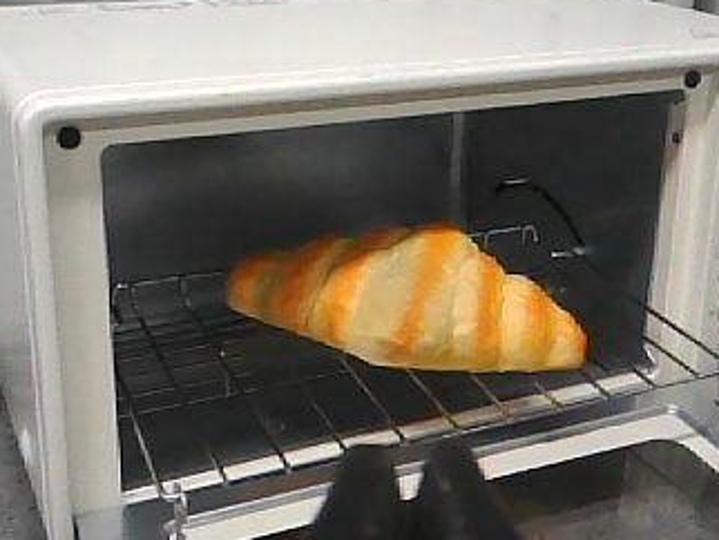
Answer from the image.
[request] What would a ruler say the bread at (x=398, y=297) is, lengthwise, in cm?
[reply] About 14.3 centimeters.
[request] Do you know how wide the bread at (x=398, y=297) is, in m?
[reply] I'd put it at 0.059 meters.
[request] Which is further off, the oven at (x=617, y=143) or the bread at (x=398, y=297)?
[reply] I think the oven.
